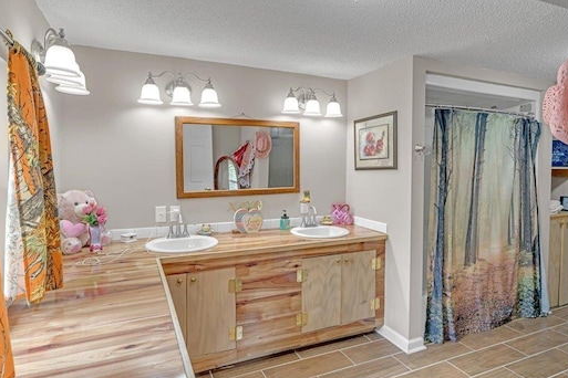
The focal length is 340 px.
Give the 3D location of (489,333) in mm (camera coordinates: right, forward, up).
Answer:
(1741, 2855, -1215)

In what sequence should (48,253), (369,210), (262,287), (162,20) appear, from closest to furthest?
(48,253)
(162,20)
(262,287)
(369,210)

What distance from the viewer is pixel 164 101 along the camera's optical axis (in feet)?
8.71

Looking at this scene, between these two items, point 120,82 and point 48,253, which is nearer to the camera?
point 48,253

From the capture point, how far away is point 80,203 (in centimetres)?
230

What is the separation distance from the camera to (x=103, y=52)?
2478 mm

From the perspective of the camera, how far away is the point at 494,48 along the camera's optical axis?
2.25 m

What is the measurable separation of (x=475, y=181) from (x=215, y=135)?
222 centimetres

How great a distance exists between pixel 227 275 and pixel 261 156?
1.11 metres

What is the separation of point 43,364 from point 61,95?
1.99m

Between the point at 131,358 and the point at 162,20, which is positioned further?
the point at 162,20

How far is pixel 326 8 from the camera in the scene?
1.73 m

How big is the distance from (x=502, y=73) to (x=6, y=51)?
3.37 m

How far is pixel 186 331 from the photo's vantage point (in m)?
2.29

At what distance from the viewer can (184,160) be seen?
275 cm

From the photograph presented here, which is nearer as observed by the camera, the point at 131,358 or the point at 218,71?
the point at 131,358

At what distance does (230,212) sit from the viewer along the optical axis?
293 centimetres

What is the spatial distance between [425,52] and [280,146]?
1393mm

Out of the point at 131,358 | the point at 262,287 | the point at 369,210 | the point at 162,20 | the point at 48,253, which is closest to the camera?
the point at 131,358

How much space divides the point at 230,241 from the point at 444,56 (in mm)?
2128

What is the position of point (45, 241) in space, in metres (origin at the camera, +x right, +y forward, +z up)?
(-0.98, 1.46, -0.21)

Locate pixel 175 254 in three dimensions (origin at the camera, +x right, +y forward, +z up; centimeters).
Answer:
(-69, 223, -42)

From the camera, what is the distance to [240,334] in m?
2.42
